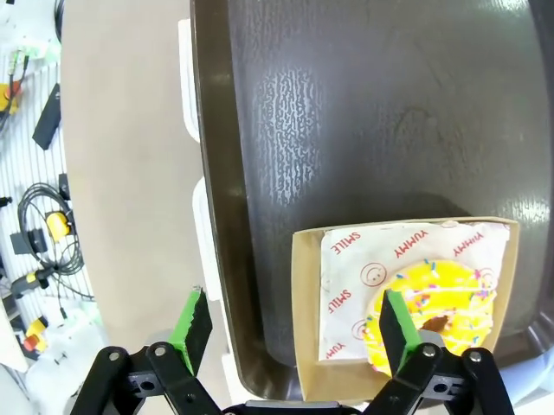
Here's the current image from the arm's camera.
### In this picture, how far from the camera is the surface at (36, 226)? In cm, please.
62.9 centimetres.

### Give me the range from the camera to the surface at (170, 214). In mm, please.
430 millimetres.

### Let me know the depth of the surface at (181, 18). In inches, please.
14.4 inches.

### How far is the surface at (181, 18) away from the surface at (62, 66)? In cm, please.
23.0 centimetres.

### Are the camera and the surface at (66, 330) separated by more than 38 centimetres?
Yes.

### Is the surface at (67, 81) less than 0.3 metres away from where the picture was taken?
No.

